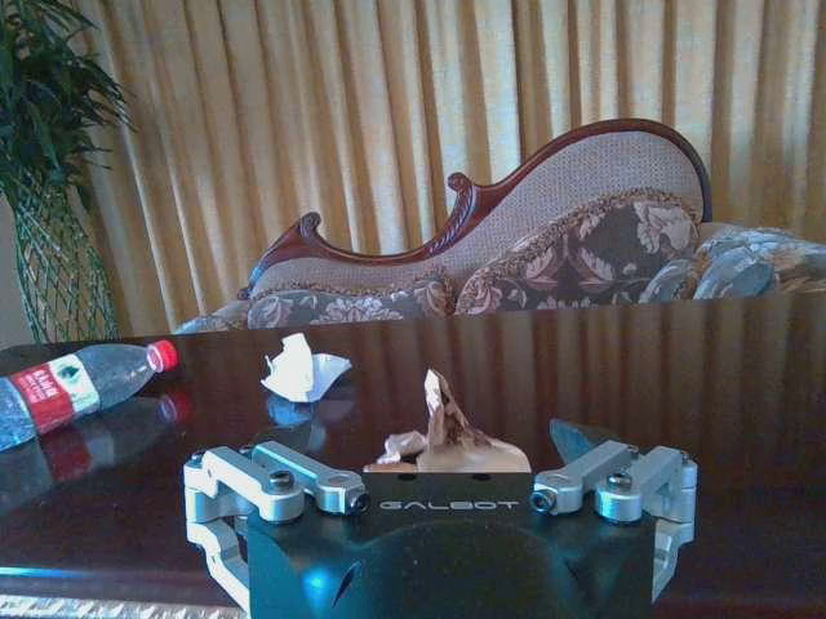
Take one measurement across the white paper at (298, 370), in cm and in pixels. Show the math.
Real size ≈ 6.2 cm
Edge pixels: (274, 356), (330, 388)
Size in pixels = √((330 - 274)² + (388 - 356)²) = 64 px
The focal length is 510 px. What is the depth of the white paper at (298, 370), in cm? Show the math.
Distance = focal length × real size / size in pixels = 510 × 6.2 / 64 = 49.4 cm
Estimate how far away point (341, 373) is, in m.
0.516
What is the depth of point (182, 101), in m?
2.392
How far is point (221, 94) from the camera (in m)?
2.344
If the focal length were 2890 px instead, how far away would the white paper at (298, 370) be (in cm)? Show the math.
Distance = focal length × real size / size in pixels = 2890 × 6.2 / 64 = 280.0 cm
